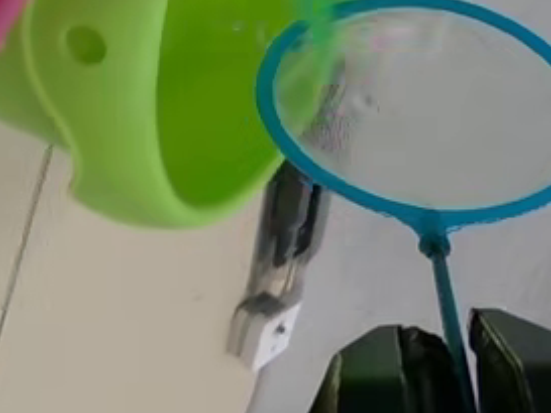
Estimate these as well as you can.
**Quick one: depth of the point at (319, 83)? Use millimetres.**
Roughly 178 millimetres.

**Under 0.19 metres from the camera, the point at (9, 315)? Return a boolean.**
False

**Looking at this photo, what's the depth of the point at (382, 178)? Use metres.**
Roughly 0.161 metres.

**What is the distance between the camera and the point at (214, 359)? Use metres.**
Roughly 0.637 metres.

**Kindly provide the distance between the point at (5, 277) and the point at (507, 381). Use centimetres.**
Roughly 31.1 centimetres.

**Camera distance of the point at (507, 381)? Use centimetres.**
Roughly 7.1 centimetres.

